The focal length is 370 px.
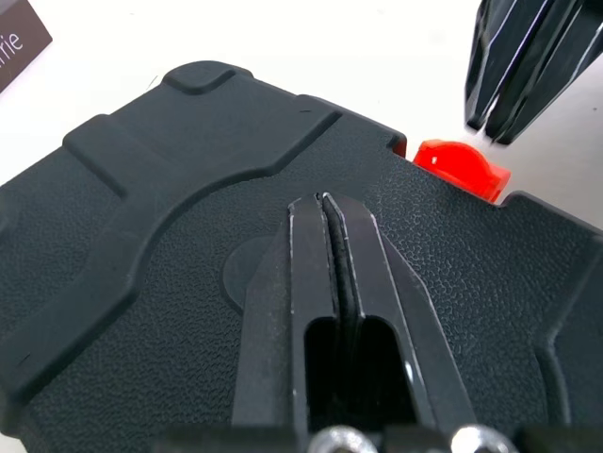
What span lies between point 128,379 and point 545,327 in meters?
0.103

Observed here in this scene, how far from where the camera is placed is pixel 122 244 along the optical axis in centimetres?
10.8

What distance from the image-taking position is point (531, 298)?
96 millimetres

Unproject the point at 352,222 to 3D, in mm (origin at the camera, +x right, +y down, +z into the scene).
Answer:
(11, -1, 76)

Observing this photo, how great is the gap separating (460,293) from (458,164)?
0.049 m

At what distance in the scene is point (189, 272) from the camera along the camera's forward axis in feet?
0.335

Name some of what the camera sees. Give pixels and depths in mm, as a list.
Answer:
- lid (141,235): 109 mm
- orange latch (461,168): 124 mm

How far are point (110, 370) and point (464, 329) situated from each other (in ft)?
0.283

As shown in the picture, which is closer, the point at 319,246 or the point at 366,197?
the point at 319,246

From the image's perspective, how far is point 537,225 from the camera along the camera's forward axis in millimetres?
109

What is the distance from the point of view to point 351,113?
0.468ft

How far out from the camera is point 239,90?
0.165 meters

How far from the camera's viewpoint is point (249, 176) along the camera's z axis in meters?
0.122

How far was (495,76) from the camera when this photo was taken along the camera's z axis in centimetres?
11.0

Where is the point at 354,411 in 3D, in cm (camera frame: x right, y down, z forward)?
(0.9, 3.2, 6.3)

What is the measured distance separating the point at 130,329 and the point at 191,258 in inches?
0.95

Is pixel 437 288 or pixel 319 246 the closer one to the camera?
pixel 319 246
